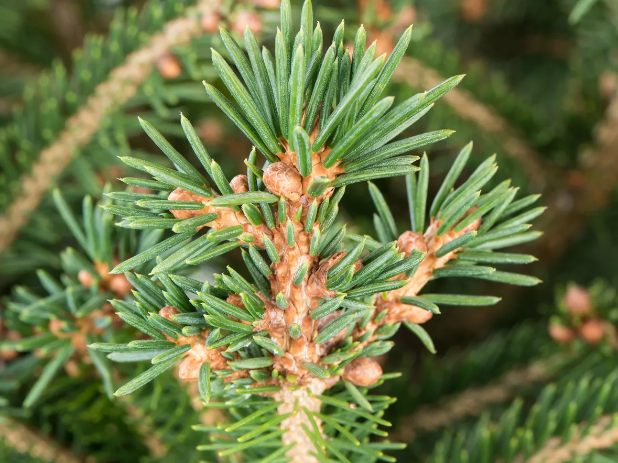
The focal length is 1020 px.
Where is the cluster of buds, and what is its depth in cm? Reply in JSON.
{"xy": [578, 319], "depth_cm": 14.2}
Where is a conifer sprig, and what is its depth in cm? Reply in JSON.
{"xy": [305, 255], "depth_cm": 10.1}
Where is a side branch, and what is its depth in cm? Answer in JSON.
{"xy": [82, 133], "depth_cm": 14.1}
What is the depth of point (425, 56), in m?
0.157
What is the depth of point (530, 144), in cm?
17.0
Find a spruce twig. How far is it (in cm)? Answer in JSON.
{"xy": [476, 399], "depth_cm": 15.0}
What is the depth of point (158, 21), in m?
0.136
